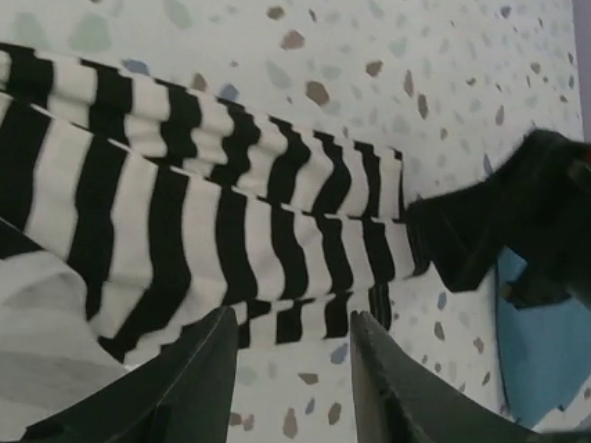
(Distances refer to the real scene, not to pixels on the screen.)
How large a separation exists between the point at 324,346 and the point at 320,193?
107 millimetres

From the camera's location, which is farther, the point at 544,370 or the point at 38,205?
the point at 544,370

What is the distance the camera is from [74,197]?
0.847ft

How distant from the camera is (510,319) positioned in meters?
0.490

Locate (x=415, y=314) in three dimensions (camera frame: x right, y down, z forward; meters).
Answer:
(0.098, 0.076, 0.434)

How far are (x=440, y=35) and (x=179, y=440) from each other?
1.448 ft

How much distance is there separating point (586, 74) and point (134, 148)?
57.8cm

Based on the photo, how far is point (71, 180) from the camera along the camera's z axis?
0.260 m

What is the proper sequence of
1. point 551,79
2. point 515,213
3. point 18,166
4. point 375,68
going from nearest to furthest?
1. point 18,166
2. point 515,213
3. point 375,68
4. point 551,79

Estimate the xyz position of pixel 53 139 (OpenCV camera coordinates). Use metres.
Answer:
(-0.114, -0.039, 0.260)

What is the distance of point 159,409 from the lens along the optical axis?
0.264 feet

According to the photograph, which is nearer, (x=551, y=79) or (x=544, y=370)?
(x=544, y=370)

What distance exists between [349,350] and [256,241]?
0.411 ft

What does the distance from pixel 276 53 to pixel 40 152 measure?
0.162 m

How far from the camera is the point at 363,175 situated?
38.8cm

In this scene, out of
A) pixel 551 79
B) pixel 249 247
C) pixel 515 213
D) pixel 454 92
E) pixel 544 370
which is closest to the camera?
pixel 515 213

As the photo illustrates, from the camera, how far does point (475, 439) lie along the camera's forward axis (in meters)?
0.066

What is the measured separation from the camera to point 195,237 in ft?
0.959

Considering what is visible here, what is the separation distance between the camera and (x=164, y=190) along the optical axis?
0.290 m

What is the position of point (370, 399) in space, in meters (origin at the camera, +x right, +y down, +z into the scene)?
(0.013, 0.031, 0.093)

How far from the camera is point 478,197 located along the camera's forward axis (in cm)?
29.6

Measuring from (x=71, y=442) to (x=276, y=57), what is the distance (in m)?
0.315

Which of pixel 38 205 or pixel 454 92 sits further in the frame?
pixel 454 92
